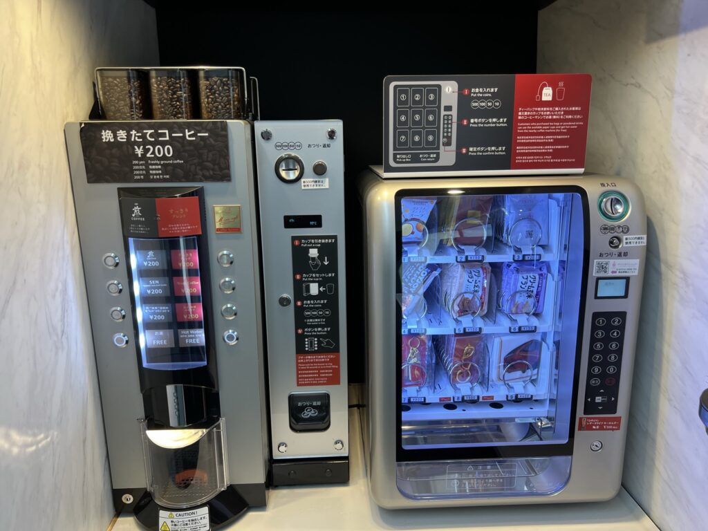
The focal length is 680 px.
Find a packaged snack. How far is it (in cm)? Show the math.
Pixel: (462, 358)
Endpoints: (441, 335), (482, 382)
Size in pixels = sqrt((482 - 441)^2 + (382 - 335)^2) = 62 px
Real size ≈ 12.0 cm
Distance from the camera = focal length * real size / size in pixels = 680 * 12.0 / 62 = 131.6 cm
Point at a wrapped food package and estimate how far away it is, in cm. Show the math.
Pixel: (466, 289)
Endpoints: (463, 317), (469, 263)
Size in pixels = sqrt((469 - 463)^2 + (317 - 263)^2) = 54 px
Real size ≈ 10.1 cm
Distance from the camera = focal length * real size / size in pixels = 680 * 10.1 / 54 = 127.2 cm
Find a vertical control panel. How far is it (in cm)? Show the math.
Pixel: (305, 296)
Endpoints: (297, 123), (312, 480)
Size in pixels = sqrt((312 - 297)^2 + (480 - 123)^2) = 357 px
Real size ≈ 63.6 cm
Distance from the camera = focal length * real size / size in pixels = 680 * 63.6 / 357 = 121.1 cm
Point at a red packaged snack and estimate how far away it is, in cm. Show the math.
Pixel: (415, 360)
Endpoints: (415, 334), (415, 386)
Size in pixels = 386 - 334 = 52 px
Real size ≈ 10.0 cm
Distance from the camera = focal length * real size / size in pixels = 680 * 10.0 / 52 = 130.8 cm
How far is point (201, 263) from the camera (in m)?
1.143
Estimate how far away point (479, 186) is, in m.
1.117
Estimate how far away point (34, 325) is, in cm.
100.2
